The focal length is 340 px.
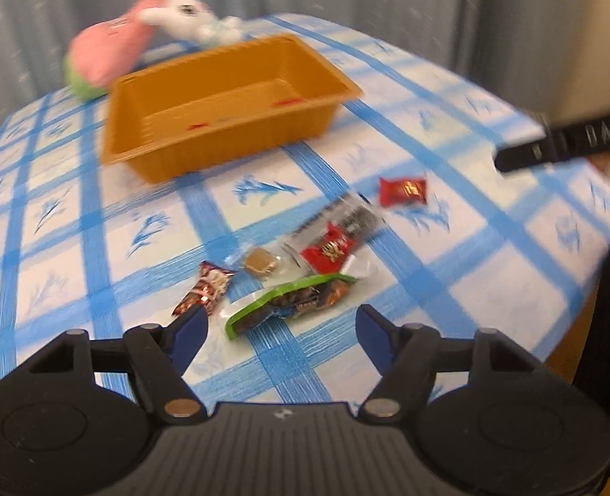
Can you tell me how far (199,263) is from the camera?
10.89 inches

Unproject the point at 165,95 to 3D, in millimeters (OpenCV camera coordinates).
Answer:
(-195, -213, 419)

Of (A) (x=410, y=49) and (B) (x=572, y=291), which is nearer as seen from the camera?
(B) (x=572, y=291)

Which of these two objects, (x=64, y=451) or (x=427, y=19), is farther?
(x=427, y=19)

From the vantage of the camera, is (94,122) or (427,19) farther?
(427,19)

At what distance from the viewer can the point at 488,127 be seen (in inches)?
15.42

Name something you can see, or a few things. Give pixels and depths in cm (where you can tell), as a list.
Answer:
- green-edged packet (287, 303): 22.5 cm
- caramel (259, 260): 26.3 cm
- red candy (402, 192): 30.1 cm
- long clear packet (347, 216)
- dark red packet (205, 292): 24.2 cm

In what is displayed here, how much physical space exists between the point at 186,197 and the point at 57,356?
0.888 ft

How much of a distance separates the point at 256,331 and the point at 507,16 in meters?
1.44

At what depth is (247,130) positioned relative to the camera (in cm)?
32.4

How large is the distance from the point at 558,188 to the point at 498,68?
1.17 meters

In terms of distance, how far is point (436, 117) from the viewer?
0.41 meters

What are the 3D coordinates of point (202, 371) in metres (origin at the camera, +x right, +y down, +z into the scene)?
(-0.069, 0.087, 0.219)

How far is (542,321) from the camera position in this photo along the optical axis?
22.5 centimetres

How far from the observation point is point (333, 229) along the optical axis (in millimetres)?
251

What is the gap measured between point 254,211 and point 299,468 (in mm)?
277

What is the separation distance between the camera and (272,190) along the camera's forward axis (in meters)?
0.33

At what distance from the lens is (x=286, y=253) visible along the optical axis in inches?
11.02
